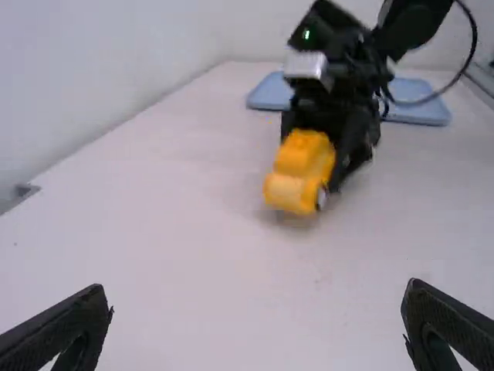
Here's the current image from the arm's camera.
is the wheel at 322,199 left of the jaws
(a) Yes
(b) No
b
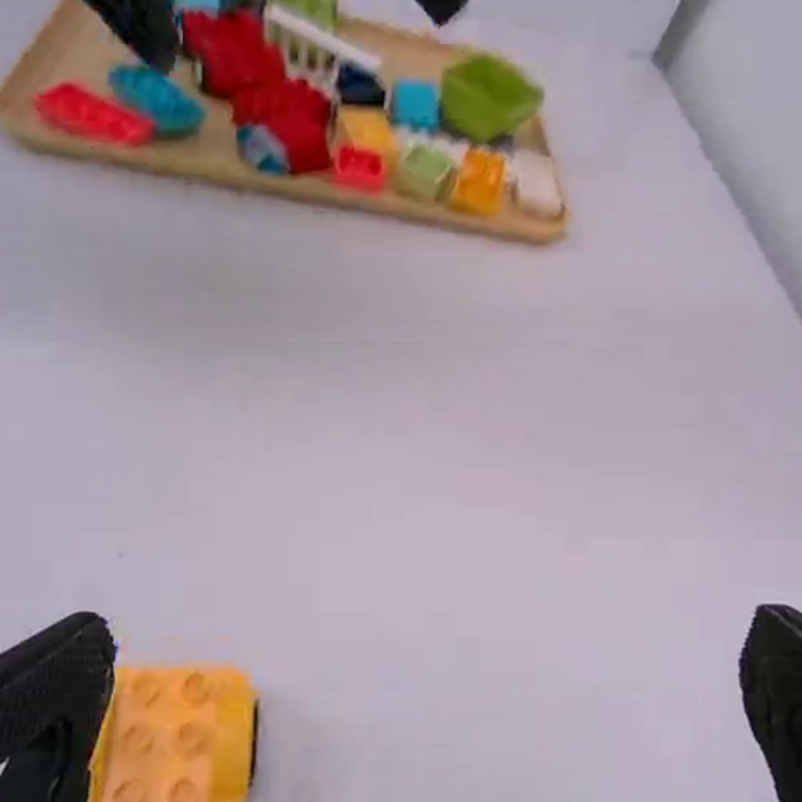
is the tray at 276,185 left of the jaws
(a) Yes
(b) No
a
